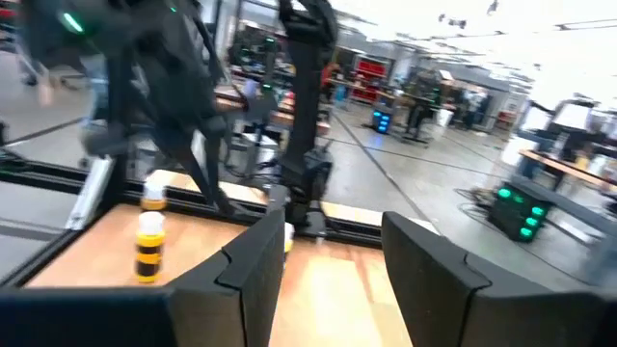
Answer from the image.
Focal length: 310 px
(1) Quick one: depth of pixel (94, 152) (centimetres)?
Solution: 27.4 centimetres
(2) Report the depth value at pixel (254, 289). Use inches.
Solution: 2.6 inches
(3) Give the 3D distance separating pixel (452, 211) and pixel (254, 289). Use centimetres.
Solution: 372.1 centimetres
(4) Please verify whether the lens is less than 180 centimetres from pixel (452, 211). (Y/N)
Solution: N
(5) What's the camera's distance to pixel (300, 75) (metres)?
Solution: 0.515 metres
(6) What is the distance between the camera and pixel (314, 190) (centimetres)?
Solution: 62.4 centimetres
